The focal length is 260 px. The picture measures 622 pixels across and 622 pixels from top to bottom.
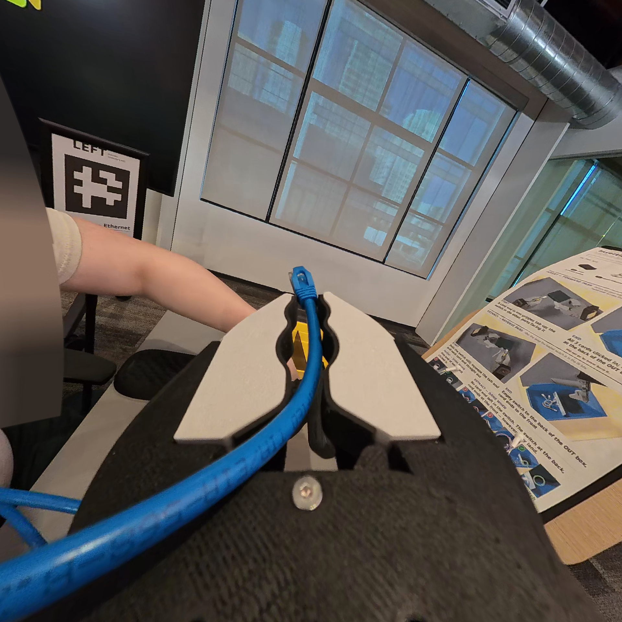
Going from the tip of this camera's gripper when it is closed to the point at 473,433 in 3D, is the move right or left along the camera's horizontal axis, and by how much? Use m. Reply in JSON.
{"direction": "right", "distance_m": 0.042}

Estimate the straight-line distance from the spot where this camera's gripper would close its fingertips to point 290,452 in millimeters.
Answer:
407

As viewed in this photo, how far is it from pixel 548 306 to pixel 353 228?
113.46 inches

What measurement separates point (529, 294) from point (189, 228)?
9.700ft

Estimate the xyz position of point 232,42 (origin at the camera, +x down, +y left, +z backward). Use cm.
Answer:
(-233.0, 68.5, -226.8)

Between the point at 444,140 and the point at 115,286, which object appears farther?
the point at 444,140

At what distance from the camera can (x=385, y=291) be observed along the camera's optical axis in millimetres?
3483

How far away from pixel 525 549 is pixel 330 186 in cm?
319.9

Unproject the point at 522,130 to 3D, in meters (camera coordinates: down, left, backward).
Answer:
(-1.994, -2.338, -2.881)

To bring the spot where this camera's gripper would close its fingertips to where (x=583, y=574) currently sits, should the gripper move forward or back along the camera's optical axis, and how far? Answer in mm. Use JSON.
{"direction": "forward", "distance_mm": 1116}

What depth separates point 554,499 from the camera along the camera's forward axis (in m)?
0.311

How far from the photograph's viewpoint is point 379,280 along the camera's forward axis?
133.85 inches

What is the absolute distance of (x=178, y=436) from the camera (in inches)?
2.52

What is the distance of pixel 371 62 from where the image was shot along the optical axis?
8.144 ft

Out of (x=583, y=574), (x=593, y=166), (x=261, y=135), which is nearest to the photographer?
(x=583, y=574)

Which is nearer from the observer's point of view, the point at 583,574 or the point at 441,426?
the point at 441,426

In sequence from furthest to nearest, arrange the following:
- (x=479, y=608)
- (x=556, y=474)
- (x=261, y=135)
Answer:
(x=261, y=135) > (x=556, y=474) > (x=479, y=608)

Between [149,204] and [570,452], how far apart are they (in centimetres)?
299.9

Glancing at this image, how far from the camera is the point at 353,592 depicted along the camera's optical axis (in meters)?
0.039

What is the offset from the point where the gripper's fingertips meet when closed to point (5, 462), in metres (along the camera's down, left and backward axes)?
(0.216, 0.419, -0.215)

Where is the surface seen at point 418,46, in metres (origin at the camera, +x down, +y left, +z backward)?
(-2.517, -1.020, -2.486)

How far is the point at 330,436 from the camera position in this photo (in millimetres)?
76

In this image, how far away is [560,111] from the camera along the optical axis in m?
2.617

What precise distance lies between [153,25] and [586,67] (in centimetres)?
310.1

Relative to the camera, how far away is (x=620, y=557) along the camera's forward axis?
1.435 metres

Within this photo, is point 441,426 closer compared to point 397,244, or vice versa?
point 441,426

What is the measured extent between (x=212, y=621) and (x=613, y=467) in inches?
17.81
